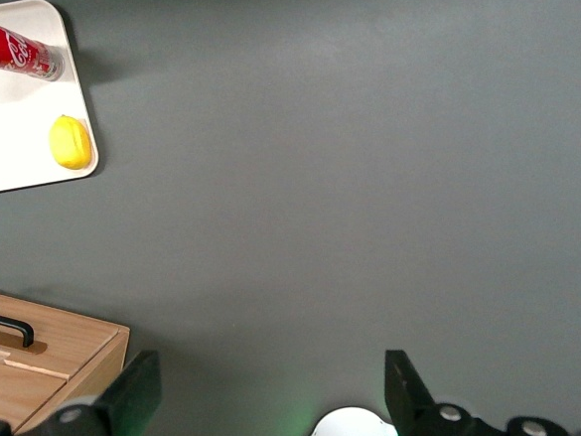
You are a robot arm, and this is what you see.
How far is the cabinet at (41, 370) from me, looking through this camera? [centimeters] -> About 51.3 cm from the camera.
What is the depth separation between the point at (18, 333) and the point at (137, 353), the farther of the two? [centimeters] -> The point at (137, 353) sits 11.2 cm further back.
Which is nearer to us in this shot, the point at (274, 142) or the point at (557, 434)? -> The point at (557, 434), it seems.
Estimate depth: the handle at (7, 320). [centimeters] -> The handle at (7, 320) sits about 56.2 cm away.
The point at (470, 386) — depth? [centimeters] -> About 70.6 cm from the camera.
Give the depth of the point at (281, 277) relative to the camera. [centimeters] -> Its depth is about 66.6 cm.
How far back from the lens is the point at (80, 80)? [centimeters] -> Roughly 60.6 cm from the viewpoint.
